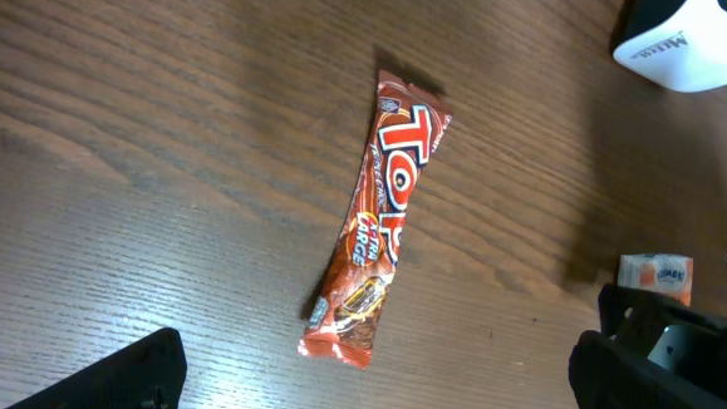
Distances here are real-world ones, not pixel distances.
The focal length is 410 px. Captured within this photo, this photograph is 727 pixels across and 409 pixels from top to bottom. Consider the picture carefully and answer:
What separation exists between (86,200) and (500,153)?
251mm

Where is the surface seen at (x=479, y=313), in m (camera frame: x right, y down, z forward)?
(0.084, 0.078, 0.291)

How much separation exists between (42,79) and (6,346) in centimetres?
14.1

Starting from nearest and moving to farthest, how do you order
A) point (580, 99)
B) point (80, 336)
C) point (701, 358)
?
point (701, 358), point (80, 336), point (580, 99)

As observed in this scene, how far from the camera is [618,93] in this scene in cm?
29.9

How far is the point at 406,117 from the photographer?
0.732 feet

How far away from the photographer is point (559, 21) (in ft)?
0.914

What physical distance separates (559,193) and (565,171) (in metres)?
0.017

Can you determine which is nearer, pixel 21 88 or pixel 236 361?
pixel 21 88

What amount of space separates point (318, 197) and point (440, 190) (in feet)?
0.267

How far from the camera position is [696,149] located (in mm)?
327

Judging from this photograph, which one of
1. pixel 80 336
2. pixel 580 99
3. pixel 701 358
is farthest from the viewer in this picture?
pixel 580 99

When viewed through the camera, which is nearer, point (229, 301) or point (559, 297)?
point (229, 301)

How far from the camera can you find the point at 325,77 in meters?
0.243

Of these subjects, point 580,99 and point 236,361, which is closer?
point 236,361

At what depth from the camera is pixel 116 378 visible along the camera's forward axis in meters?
0.075

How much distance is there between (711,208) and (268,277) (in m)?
0.372

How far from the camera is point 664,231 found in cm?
32.9

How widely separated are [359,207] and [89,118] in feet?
0.497

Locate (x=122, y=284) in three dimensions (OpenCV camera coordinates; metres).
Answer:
(-0.134, 0.044, 0.228)

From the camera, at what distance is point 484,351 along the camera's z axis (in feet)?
0.972

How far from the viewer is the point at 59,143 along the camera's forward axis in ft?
0.697

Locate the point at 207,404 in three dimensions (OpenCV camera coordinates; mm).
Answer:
(-95, 122, 248)
